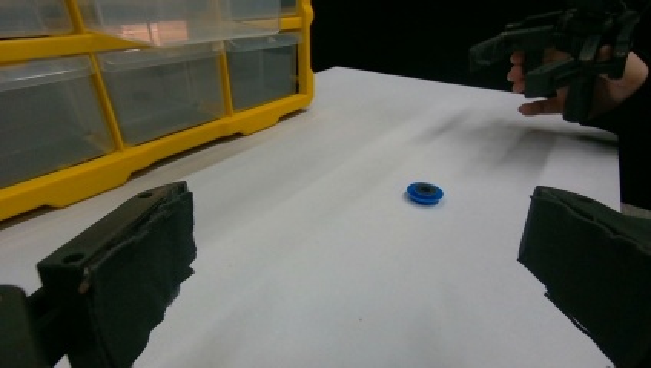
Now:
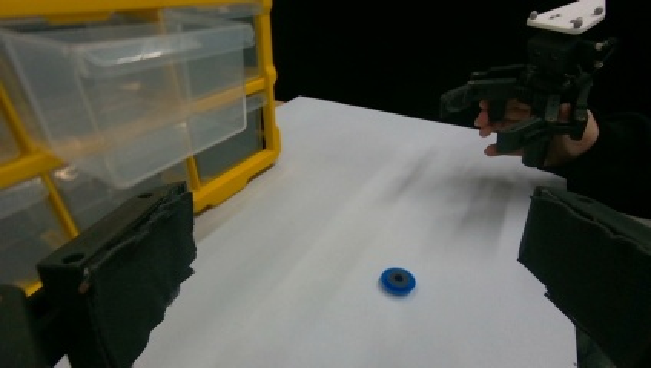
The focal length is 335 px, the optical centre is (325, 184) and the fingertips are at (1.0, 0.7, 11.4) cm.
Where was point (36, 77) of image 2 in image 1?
out of view
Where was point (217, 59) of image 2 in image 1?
out of view
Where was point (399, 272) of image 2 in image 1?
[427, 186]
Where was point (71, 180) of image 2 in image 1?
[115, 66]
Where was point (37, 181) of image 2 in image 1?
[83, 57]
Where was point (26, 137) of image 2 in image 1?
[80, 17]
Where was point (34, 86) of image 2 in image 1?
out of view
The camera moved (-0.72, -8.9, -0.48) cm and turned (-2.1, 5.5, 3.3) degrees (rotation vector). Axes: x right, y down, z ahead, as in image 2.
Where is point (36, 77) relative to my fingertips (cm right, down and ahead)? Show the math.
Same point in image 1: out of view, so can't triangulate
Estimated depth ≈ 18.6 cm
Right of the camera ≈ -16.3 cm
Down from the camera ≈ -6.0 cm
From the fingertips = (right, down, depth) - fingertips = (-16.3, -6.0, 18.6) - (1.0, 0.7, 11.4) = (-17.3, -6.7, 7.2) cm
Between the fingers? no
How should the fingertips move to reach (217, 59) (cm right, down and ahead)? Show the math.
Same point in image 1: out of view, so can't triangulate
Estimated depth ≈ 22.7 cm
Right of the camera ≈ -7.4 cm
Down from the camera ≈ -8.6 cm
From the fingertips = (right, down, depth) - fingertips = (-7.4, -8.6, 22.7) - (1.0, 0.7, 11.4) = (-8.4, -9.3, 11.3) cm
Between the fingers? no
